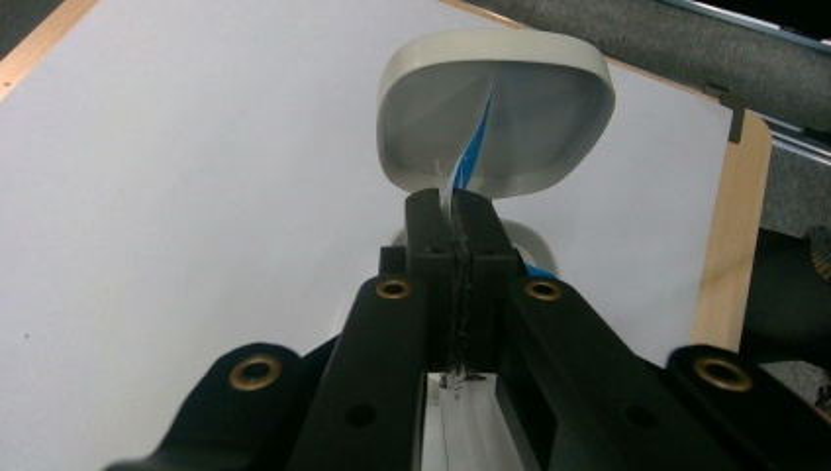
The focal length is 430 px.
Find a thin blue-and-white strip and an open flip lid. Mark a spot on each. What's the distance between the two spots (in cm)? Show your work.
Thin blue-and-white strip: at (473, 148), depth ≈ 14.8 cm
Open flip lid: at (547, 93), depth ≈ 12.9 cm
Gap in the image plane ≈ 2.4 cm
Depth gap = 14.8 - 12.9 = 1.9 cm
Total distance = √(gap in the image plane² + depth gap²) = √(2.4² + 1.9²) = 3.1 cm
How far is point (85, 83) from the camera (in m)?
0.315
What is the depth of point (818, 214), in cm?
103.8
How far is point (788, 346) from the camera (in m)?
0.304
